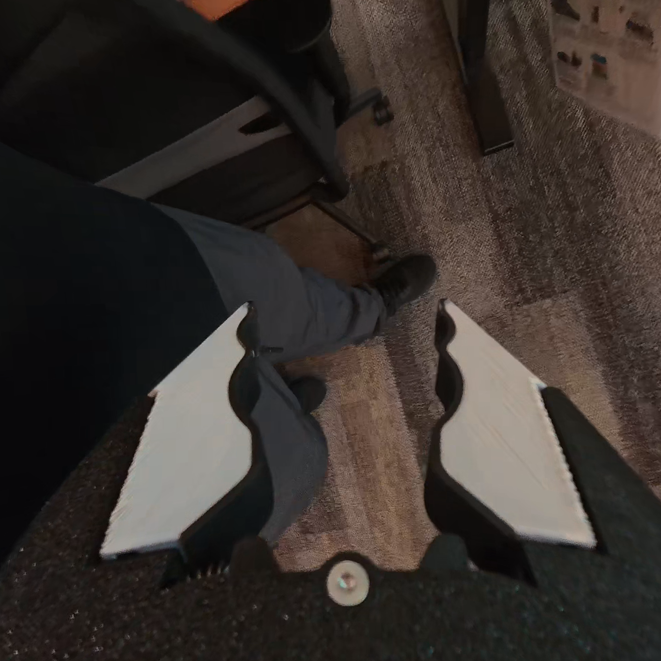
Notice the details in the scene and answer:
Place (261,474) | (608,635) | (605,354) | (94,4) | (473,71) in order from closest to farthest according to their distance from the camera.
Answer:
(608,635) → (261,474) → (94,4) → (605,354) → (473,71)

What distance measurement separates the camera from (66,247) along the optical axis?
0.678 ft

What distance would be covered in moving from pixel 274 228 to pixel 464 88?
0.654 meters

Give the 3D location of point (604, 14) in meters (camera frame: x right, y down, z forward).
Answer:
(0.413, -0.471, 0.556)

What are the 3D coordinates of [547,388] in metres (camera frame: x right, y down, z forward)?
(0.054, 0.014, 0.089)

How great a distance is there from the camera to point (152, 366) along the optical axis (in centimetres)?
22.5

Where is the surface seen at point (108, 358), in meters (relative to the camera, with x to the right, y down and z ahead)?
(-0.113, 0.015, 0.201)

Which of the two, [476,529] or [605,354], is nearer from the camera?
[476,529]

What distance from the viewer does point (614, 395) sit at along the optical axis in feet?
2.879

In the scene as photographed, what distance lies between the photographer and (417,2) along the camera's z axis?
105.8cm

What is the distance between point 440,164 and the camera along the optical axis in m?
1.035

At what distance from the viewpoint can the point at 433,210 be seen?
103.8 centimetres

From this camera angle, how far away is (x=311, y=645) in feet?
0.146

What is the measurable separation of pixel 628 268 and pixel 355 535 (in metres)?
1.023

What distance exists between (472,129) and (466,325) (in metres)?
1.094

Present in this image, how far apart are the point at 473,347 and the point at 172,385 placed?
0.265 ft

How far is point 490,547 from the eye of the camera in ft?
0.206

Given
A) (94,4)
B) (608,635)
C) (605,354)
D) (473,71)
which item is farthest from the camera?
(473,71)

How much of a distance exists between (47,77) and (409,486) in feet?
3.527

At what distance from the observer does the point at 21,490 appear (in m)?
0.156

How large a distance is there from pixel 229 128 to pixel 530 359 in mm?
852

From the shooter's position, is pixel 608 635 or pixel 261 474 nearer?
pixel 608 635
